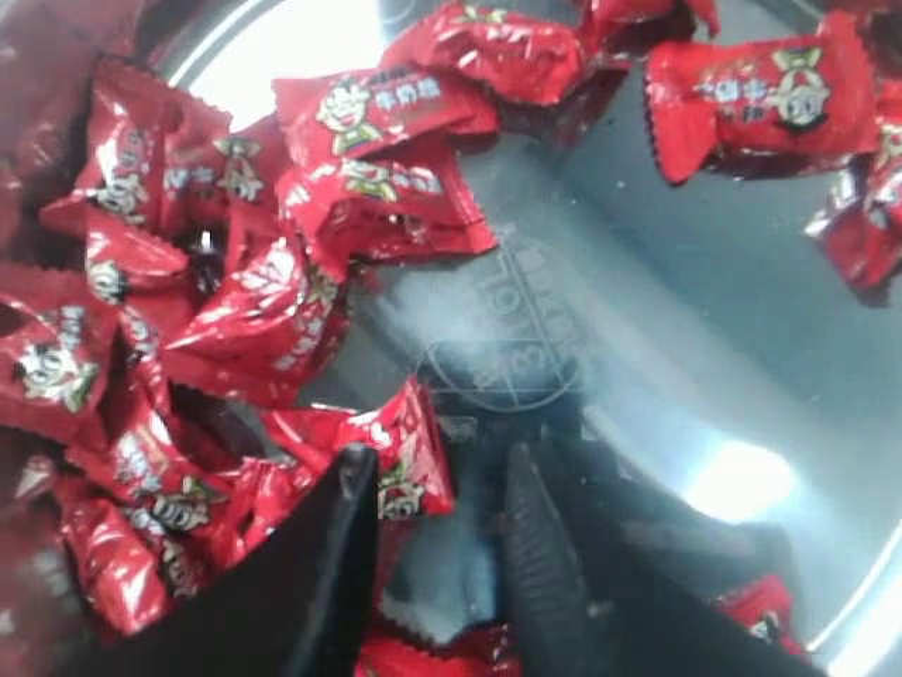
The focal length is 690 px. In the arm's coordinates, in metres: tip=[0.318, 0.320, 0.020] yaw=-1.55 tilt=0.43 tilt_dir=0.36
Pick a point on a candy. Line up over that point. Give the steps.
Candy: at (794, 98)
Where the gripper would land: (459, 470)
Error right in the picture ≈ 0.062 m
Error up in the picture ≈ 0.073 m
Picture right, in the arm's axes = (cos(yaw), sin(yaw)) = (cos(-1.55), sin(-1.55)) = (0.021, -1.000)
Picture up, in the arm's axes = (-sin(yaw), cos(yaw)) = (1.000, 0.021)
Move = error right * picture right + error up * picture up = 0.062 * (0.021, -1.000) + 0.073 * (1.000, 0.021) = (0.074, -0.060) m
Target = tip + move = (0.318, 0.320) + (0.074, -0.060) = (0.392, 0.260) m
Distance to move = sqrt(0.074^2 + (-0.060)^2) = 0.095 m
Lined up before the move (within 0.02 m)? 0.095 >= 0.02, so no
